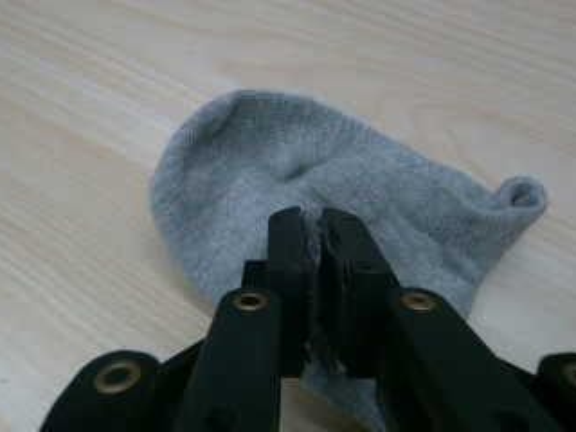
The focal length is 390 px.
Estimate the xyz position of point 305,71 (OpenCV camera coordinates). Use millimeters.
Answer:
(7, -58, 155)

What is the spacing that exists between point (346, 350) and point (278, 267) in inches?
0.80

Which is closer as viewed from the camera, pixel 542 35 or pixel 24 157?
pixel 24 157

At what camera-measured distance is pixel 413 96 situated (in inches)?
5.87

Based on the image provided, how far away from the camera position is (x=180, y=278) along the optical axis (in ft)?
0.37

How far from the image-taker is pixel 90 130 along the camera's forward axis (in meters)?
0.14

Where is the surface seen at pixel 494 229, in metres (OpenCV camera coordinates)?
(0.047, 0.003, 0.091)

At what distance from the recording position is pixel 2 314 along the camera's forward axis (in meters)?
0.12

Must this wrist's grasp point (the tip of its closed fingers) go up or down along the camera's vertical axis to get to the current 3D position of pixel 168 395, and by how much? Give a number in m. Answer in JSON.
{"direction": "down", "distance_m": 0.021}

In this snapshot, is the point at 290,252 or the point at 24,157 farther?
the point at 24,157

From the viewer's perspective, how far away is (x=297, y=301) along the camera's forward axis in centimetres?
7.4

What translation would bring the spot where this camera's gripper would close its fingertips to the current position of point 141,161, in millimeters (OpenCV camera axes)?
(-58, -26, 25)

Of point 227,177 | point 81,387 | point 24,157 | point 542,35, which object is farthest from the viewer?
point 542,35

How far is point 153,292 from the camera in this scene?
0.12 meters

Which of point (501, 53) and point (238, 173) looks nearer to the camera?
point (238, 173)

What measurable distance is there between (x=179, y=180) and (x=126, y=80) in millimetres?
79

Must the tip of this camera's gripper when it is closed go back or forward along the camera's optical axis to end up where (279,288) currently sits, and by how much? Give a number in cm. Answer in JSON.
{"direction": "back", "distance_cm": 3.9}

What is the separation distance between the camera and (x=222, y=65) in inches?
6.19

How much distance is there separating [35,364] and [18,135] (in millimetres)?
86

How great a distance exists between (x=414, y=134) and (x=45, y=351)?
138 mm

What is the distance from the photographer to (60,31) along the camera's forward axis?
16.8cm

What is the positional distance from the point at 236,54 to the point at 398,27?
69 mm

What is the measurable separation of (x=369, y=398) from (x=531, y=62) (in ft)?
0.48

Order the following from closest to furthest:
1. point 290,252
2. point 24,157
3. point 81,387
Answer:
point 81,387 < point 290,252 < point 24,157

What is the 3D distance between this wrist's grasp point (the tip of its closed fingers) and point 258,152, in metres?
0.03

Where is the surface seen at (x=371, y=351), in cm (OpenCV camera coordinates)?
(1.6, 2.6, 7.4)

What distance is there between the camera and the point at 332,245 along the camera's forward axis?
0.279 feet
